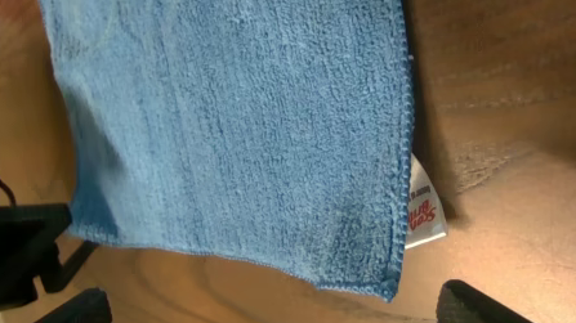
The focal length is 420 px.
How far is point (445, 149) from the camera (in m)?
0.137
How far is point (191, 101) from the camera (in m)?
0.226
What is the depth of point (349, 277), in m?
0.162
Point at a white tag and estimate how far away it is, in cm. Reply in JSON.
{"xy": [428, 221], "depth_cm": 14.5}
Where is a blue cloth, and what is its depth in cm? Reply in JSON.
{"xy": [227, 35], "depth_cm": 19.7}
